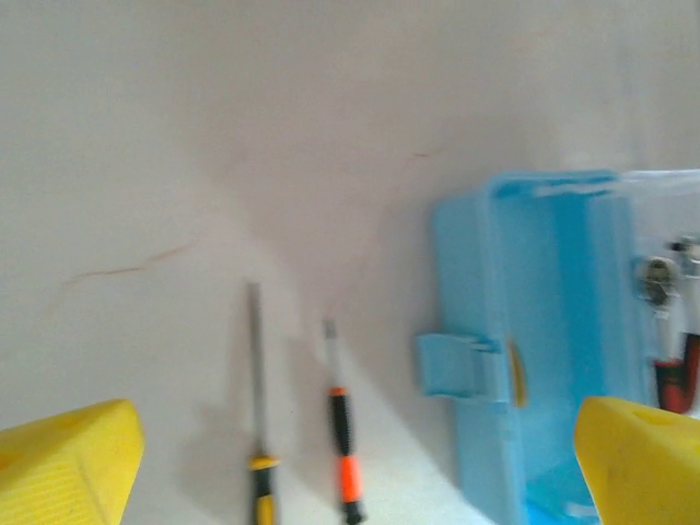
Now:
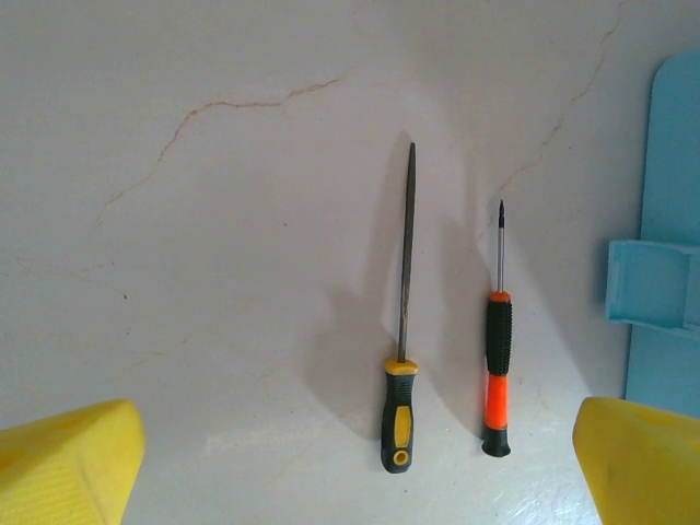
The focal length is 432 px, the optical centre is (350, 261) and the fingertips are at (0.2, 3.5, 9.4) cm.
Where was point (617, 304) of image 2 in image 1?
[431, 384]
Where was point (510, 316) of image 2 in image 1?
[349, 406]
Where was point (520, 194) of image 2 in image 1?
[345, 310]
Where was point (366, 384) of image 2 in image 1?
[234, 482]
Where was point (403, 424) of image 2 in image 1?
[266, 511]
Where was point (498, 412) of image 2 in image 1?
[350, 487]
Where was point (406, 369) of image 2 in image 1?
[265, 463]
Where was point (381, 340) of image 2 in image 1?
[243, 442]
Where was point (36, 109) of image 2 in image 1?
out of view
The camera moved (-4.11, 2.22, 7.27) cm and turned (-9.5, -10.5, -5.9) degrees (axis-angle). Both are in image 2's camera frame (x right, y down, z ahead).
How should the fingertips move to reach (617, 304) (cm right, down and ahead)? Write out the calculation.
Same point in image 1: (431, 384)
Lens distortion: small
Without the rotation = (431, 384) rotated by (9.5, 10.5, 5.9) degrees = (502, 325)
Parallax in x = 502 - 617 = -115 px
Pixels from centre = 502 - 350 = 152 px
Depth = (focal length · move right - pixels from centre · move ahead) / parallax = (432 · (-4.11) - 152 · 7.27) / (-115) = (-1775.52 - 1105.04) / (-115) = -2880.56 / (-115) = 25.0 cm
Right of the camera ≈ 15.6 cm
Down from the camera ≈ 2.5 cm
Offset = (right, down, depth) - fingertips = (15.6, 2.5, 25.0) - (0.2, 3.5, 9.4) = (15.4, -1.0, 15.6) cm
Between the fingers? no
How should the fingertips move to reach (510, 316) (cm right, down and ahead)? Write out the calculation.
Same point in image 1: (349, 406)
Lens distortion: small
Without the rotation = (349, 406) rotated by (9.5, 10.5, 5.9) degrees = (416, 334)
Parallax in x = 416 - 510 = -94 px
Pixels from centre = 416 - 350 = 66 px
Depth = (focal length · move right - pixels from centre · move ahead) / parallax = (432 · (-4.11) - 66 · 7.27) / (-94) = (-1775.52 - 479.82) / (-94) = -2255.34 / (-94) = 24.0 cm
Right of the camera = (x - centre x) · depth / focal length = (510 - 350) · 24.0 / 432 = 8.9 cm
Down from the camera = (y - centre y) · depth / focal length = (316 - 261) · 24.0 / 432 = 3.1 cm
Offset = (right, down, depth) - fingertips = (8.9, 3.1, 24.0) - (0.2, 3.5, 9.4) = (8.7, -0.4, 14.6) cm
Between the fingers? no
